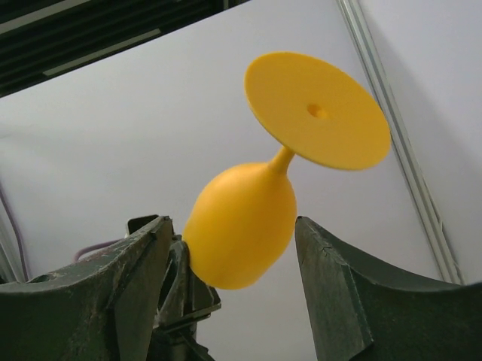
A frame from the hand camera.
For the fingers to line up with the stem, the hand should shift 2.6cm to the right.
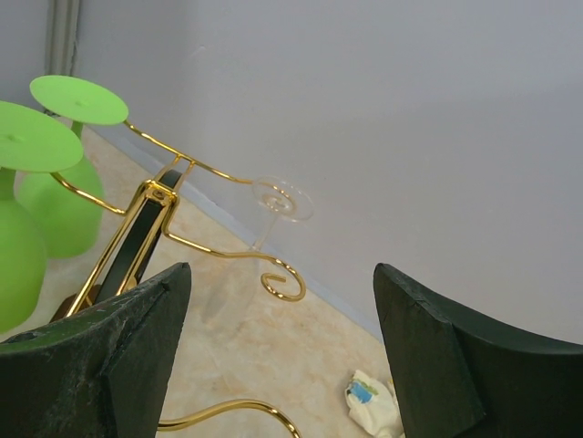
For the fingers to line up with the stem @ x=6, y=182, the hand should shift 18.7cm to the left.
